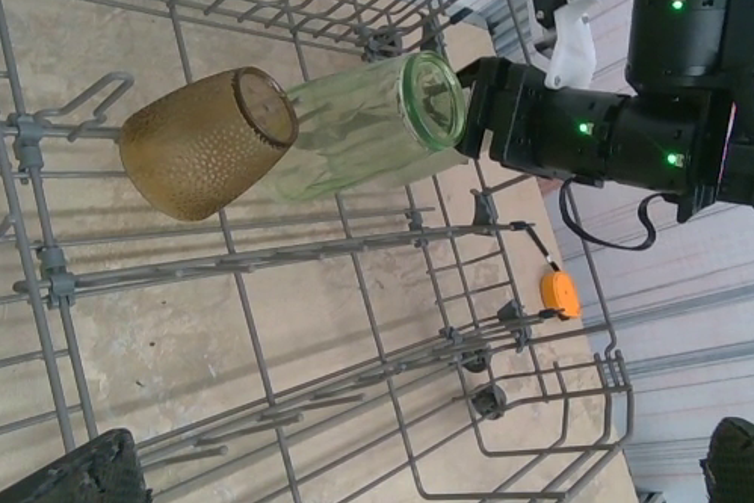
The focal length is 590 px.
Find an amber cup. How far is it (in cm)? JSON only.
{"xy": [207, 144], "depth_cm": 31.1}
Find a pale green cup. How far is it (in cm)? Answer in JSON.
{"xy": [375, 124], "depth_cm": 35.0}
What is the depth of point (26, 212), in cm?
33.8
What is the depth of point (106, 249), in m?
0.365
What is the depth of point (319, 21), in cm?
57.6
